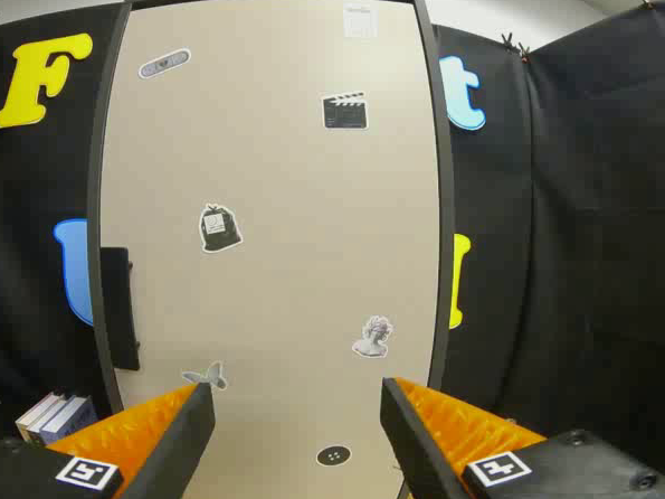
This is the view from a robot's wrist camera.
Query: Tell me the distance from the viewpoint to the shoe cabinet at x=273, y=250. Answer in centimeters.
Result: approx. 35.7 cm
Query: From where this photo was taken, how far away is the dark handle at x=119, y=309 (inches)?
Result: approx. 13.6 in
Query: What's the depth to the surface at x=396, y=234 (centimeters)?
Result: approx. 36.5 cm
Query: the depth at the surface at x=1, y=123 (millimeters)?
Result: approx. 604 mm
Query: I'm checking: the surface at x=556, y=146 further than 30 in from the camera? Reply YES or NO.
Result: YES
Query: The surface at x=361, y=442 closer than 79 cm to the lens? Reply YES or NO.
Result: YES
